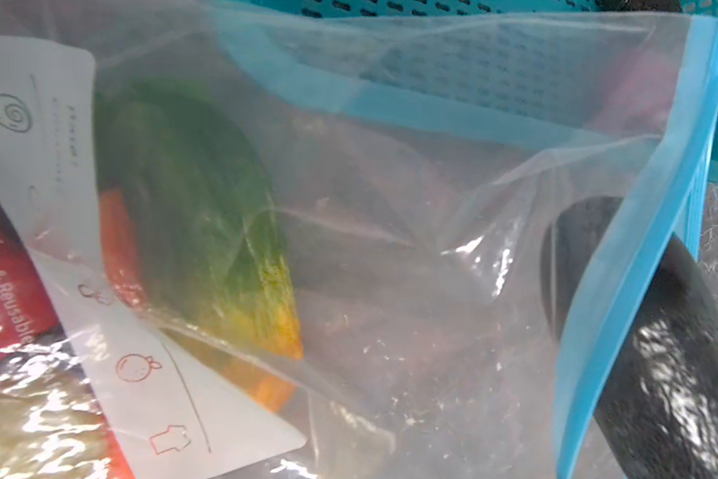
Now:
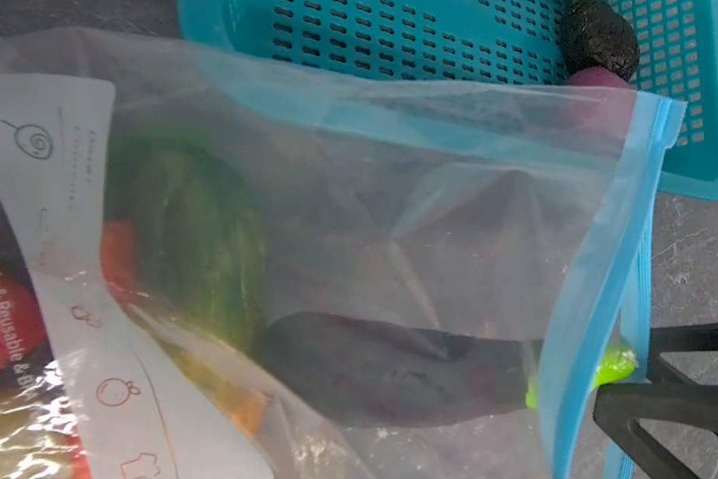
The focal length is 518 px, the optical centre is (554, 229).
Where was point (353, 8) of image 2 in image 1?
out of view
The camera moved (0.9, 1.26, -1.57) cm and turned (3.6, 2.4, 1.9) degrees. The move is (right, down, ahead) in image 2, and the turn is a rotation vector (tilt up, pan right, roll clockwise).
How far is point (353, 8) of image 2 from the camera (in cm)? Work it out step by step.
Match in image 1: out of view, so can't triangulate
Depth ≈ 32.6 cm
